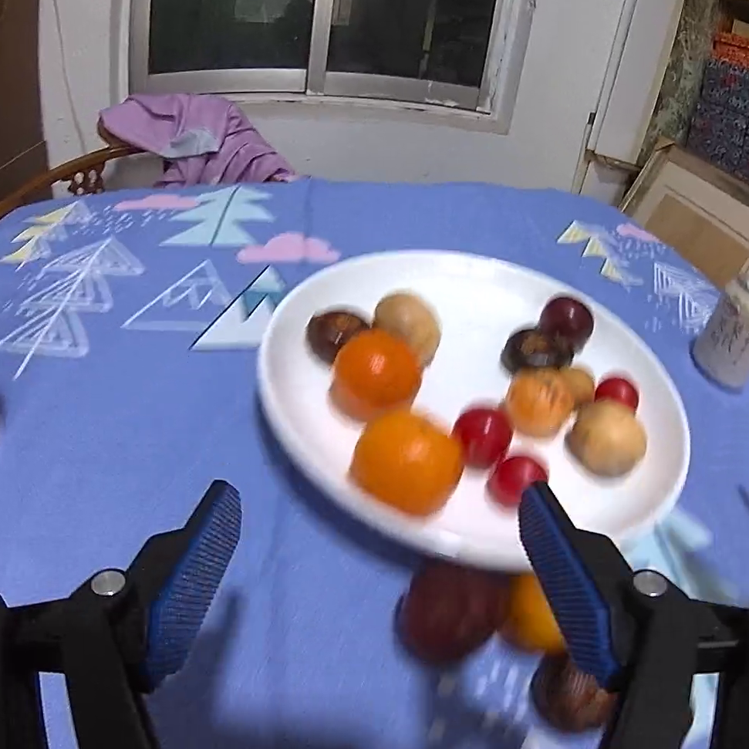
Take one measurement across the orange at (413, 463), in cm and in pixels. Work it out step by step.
Real size ≈ 4.5 cm
Endpoints: (359, 437), (456, 485)
Size in the image = √((456 − 359)² + (485 − 437)²) = 108 px
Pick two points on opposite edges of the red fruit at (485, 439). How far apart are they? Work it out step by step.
Real size ≈ 2.9 cm
Endpoints: (471, 408), (496, 461)
Size in the image = √((496 − 471)² + (461 − 408)²) = 59 px
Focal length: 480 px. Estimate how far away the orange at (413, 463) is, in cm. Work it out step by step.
Distance = focal length × real size ÷ size in the image = 480 × 4.5 ÷ 108 = 20.0 cm
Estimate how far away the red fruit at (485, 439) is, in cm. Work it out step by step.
Distance = focal length × real size ÷ size in the image = 480 × 2.9 ÷ 59 = 23.6 cm
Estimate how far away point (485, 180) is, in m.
1.39
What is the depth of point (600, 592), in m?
0.07
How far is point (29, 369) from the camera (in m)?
0.26
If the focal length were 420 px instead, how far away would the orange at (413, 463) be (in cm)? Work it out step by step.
Distance = focal length × real size ÷ size in the image = 420 × 4.5 ÷ 108 = 17.5 cm
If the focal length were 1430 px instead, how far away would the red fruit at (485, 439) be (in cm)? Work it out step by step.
Distance = focal length × real size ÷ size in the image = 1430 × 2.9 ÷ 59 = 70.3 cm
